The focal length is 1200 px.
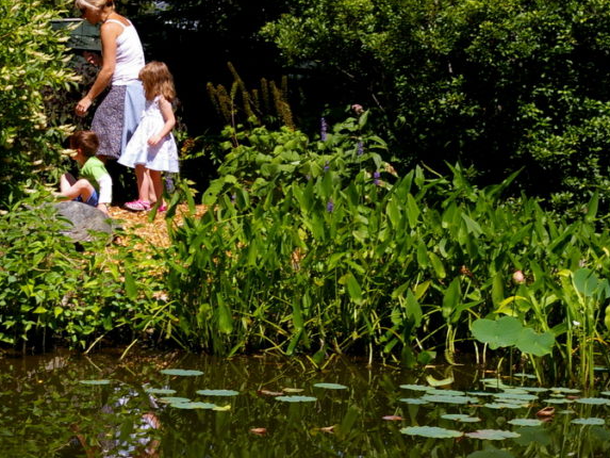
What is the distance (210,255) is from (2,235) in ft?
3.29

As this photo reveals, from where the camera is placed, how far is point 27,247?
18.4 ft

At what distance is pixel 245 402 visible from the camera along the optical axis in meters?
4.80

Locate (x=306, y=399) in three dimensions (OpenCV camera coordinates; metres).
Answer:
(0.00, 0.69, 4.85)

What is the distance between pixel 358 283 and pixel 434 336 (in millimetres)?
650

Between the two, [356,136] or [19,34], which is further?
[356,136]

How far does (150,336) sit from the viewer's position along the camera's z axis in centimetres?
599

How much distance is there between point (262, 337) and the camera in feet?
18.8

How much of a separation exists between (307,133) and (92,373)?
629cm

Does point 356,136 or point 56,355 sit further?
point 356,136

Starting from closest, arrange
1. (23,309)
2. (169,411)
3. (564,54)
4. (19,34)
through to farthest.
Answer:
(169,411) < (23,309) < (19,34) < (564,54)

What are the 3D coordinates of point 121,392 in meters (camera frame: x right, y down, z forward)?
(-0.75, 0.67, 4.88)

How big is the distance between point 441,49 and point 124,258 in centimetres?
403

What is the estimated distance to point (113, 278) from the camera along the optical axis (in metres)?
5.84

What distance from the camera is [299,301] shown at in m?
5.68

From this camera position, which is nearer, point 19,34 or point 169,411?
point 169,411

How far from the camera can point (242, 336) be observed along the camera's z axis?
5.68 meters

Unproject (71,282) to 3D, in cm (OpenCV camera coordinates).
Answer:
(-110, 25, 561)

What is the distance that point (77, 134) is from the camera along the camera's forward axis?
9.10 meters

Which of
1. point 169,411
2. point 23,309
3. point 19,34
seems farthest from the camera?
point 19,34

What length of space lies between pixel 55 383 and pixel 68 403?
0.38 metres

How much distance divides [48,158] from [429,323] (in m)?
3.36

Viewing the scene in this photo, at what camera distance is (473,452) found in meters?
4.12
